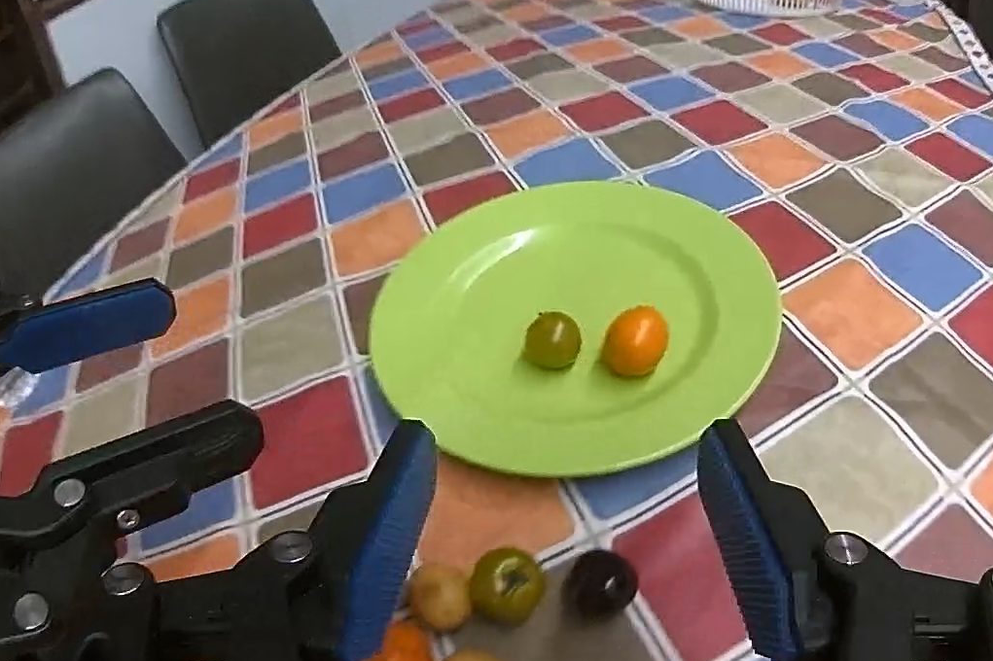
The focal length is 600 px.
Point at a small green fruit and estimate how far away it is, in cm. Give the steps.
Position in the image: (551, 340)
Endpoints: (546, 369), (560, 312)
Size in the image = √((560 - 546)² + (369 - 312)²) = 59 px
Physical size ≈ 2.9 cm
Distance = focal length · physical size / size in the image = 600 · 2.9 / 59 = 29.5 cm
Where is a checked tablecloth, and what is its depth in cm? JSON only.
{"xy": [900, 203], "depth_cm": 38.5}
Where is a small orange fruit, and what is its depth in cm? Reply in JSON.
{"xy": [634, 340], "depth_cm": 27.9}
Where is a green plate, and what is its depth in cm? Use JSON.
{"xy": [656, 242], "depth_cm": 35.9}
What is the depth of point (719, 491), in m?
0.107
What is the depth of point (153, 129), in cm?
79.0
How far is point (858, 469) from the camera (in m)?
0.237
